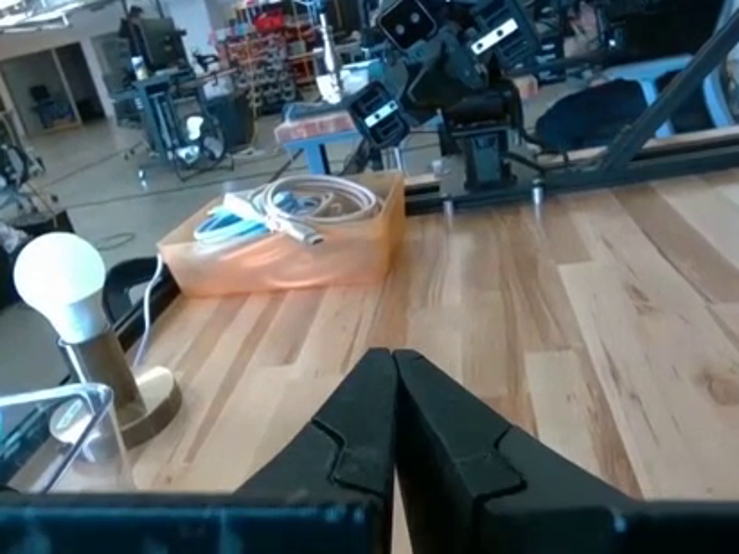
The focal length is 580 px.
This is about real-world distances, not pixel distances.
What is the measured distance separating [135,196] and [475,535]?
187.84 inches

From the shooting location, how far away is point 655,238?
21.74 inches

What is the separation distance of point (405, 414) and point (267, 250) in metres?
0.54

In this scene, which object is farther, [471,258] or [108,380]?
[471,258]

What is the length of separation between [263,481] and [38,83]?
17.464 ft

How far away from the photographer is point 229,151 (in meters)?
4.72

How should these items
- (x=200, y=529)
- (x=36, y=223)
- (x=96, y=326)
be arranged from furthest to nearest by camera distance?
1. (x=36, y=223)
2. (x=96, y=326)
3. (x=200, y=529)

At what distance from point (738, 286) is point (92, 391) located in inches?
17.84

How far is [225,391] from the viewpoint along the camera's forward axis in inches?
18.15

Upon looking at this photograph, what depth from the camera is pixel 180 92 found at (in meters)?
4.56

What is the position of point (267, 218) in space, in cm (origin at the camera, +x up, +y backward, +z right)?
(6.2, -61.6, -10.9)

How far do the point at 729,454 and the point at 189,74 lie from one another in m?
4.79

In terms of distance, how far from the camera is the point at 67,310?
1.285 ft

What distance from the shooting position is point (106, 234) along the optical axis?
12.015 feet

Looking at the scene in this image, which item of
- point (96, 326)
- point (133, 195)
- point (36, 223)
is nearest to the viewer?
point (96, 326)

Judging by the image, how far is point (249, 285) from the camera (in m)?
0.63

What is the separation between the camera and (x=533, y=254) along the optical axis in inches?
22.53

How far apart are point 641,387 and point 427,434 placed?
1.108ft

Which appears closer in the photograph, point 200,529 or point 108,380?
point 200,529

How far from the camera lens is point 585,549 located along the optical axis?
0.128 ft

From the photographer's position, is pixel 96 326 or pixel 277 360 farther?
pixel 277 360

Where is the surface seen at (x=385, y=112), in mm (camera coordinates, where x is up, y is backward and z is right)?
(165, -590, 16)

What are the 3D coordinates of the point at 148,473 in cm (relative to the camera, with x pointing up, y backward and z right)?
(-13.4, -38.7, -15.1)
